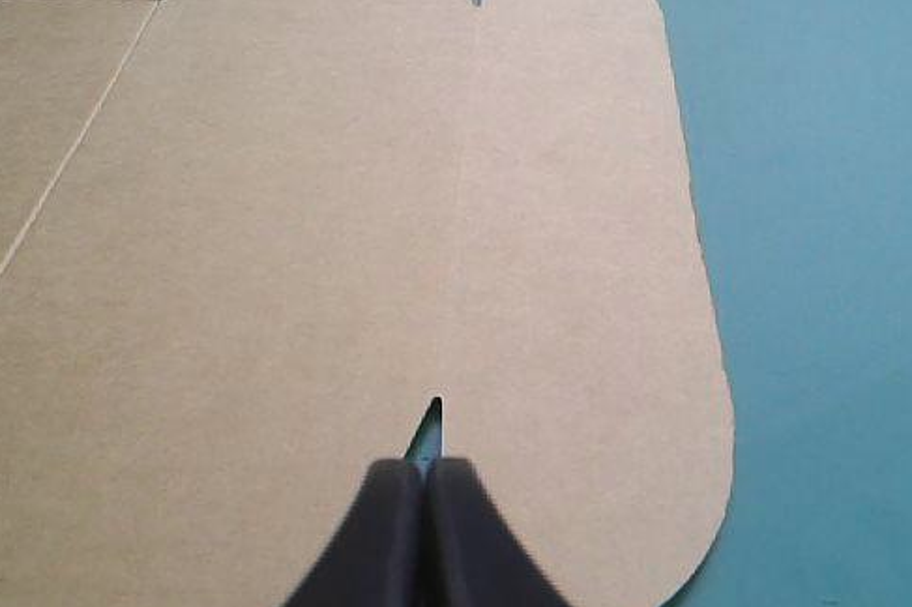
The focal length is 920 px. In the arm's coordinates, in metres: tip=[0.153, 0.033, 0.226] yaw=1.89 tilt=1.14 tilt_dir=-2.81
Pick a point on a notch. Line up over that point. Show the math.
Notch: at (433, 414)
Spot straight below the gripper: below the picture
Error right in the picture: about 0.007 m
Error up in the picture: about 0.121 m
Picture right, in the arm's axes = (cos(yaw), sin(yaw)) = (cos(1.89), sin(1.89)) = (-0.314, 0.949)
Picture up, in the arm's axes = (-sin(yaw), cos(yaw)) = (-0.949, -0.314)
Move = error right * picture right + error up * picture up = 0.007 * (-0.314, 0.949) + 0.121 * (-0.949, -0.314) = (-0.117, -0.031) m
New position = tip + move = (0.153, 0.033) + (-0.117, -0.031) = (0.036, 0.002) m
Distance to move = sqrt((-0.117)^2 + (-0.031)^2) = 0.121 m
Lined up before the move (within 0.02 m)? 0.121 >= 0.02, so no
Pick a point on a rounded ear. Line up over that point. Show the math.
Rounded ear: at (596, 248)
Spot straight below the gripper: below the picture
Error right in the picture: about 0.070 m
Error up in the picture: about 0.195 m
Picture right, in the arm's axes = (cos(yaw), sin(yaw)) = (cos(1.89), sin(1.89)) = (-0.314, 0.949)
Picture up, in the arm's axes = (-sin(yaw), cos(yaw)) = (-0.949, -0.314)
Move = error right * picture right + error up * picture up = 0.070 * (-0.314, 0.949) + 0.195 * (-0.949, -0.314) = (-0.207, 0.005) m
New position = tip + move = (0.153, 0.033) + (-0.207, 0.005) = (-0.054, 0.038) m
Distance to move = sqrt((-0.207)^2 + 0.005^2) = 0.207 m
Lined up before the move (within 0.02 m)? 0.207 >= 0.02, so no
